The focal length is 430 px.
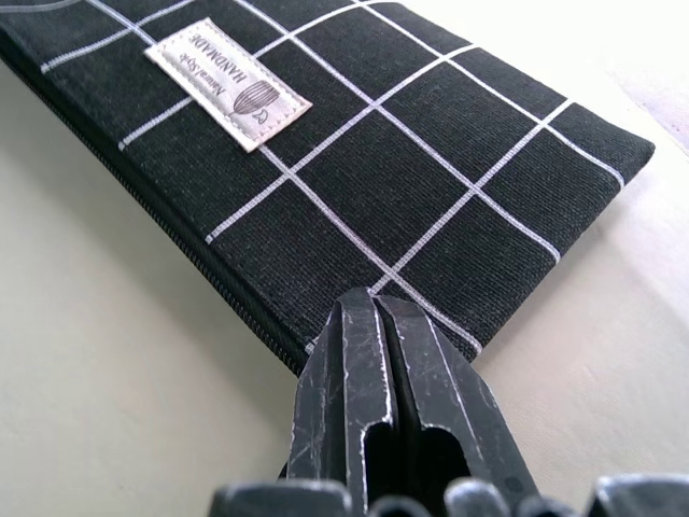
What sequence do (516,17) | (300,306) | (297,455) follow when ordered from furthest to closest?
(516,17), (300,306), (297,455)

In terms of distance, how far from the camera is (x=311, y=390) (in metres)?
0.065

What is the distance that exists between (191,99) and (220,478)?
0.354ft

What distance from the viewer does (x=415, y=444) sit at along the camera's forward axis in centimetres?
5.8

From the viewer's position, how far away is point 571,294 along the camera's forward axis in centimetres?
12.9

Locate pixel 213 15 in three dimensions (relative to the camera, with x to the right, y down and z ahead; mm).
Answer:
(-44, -85, 147)

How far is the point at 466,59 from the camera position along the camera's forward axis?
143mm

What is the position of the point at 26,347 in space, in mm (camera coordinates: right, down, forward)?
(-88, 25, 118)

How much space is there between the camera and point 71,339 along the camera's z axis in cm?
11.9

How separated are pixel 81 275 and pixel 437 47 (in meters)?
0.137

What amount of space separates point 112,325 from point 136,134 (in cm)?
5.6

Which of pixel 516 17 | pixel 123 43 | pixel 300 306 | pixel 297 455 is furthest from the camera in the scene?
pixel 516 17

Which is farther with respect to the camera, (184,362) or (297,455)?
(184,362)

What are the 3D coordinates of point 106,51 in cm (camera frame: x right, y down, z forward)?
(-7.6, -6.8, 13.7)

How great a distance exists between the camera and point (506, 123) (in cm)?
13.2

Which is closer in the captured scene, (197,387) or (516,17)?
(197,387)

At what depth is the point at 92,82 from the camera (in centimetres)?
13.1

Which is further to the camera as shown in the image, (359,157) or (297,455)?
(359,157)

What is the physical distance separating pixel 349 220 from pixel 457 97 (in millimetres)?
58

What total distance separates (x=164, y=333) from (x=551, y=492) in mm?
109

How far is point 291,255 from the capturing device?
0.111 meters

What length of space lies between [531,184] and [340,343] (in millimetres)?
84

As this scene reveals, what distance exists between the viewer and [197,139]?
12.4cm
